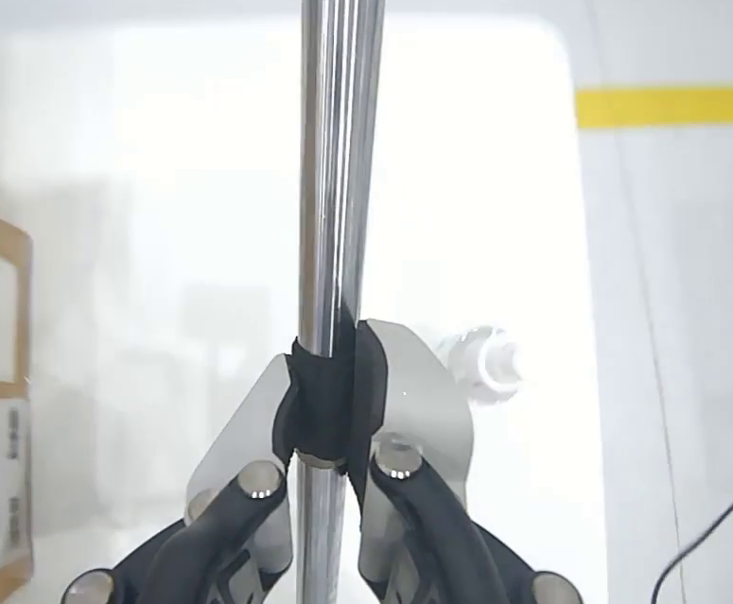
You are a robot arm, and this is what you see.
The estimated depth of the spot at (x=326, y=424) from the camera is 12.0 centimetres.
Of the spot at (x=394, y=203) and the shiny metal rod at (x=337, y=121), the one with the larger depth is the spot at (x=394, y=203).
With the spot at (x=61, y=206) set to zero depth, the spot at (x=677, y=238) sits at 72.8 centimetres.
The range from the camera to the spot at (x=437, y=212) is 33.0 centimetres.
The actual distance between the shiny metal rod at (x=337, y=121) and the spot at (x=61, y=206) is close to 29.3 centimetres.
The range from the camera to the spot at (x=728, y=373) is 98.6 centimetres.
